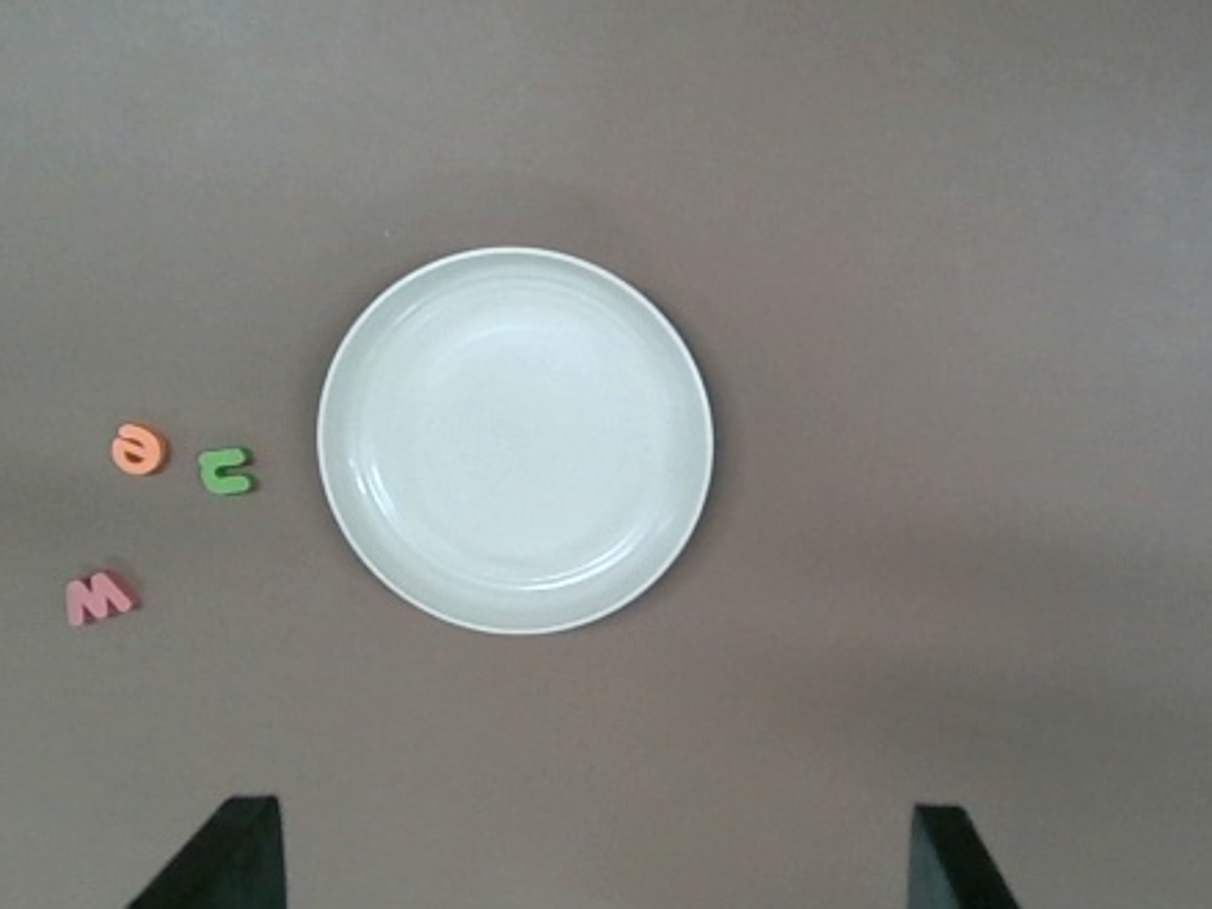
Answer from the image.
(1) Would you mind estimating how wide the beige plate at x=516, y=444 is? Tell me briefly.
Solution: Side to side, the width of the beige plate at x=516, y=444 is about 20.1 centimeters.
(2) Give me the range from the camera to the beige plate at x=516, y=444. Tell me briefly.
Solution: From where the picture was taken, the beige plate at x=516, y=444 is about 55.5 centimeters away.
